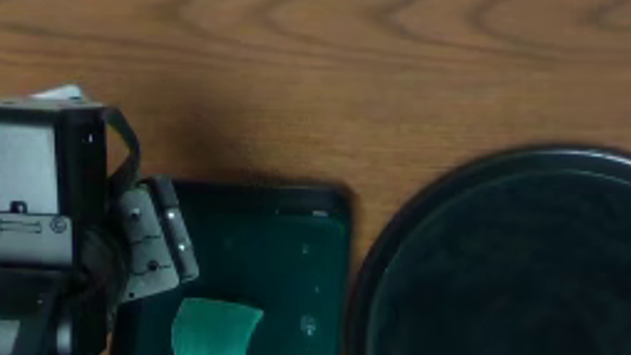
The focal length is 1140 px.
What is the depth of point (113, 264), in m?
0.623
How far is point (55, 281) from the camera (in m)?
0.510
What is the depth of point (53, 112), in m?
0.535
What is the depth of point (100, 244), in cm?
62.2
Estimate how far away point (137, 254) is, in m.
0.678
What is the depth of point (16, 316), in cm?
49.7
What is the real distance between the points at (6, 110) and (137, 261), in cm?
16.0
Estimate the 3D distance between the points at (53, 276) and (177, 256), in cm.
18.9
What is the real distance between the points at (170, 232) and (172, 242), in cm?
0.6
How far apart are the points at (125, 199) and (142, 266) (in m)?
0.041
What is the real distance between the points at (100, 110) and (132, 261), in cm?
13.0
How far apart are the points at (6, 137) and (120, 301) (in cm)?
16.8
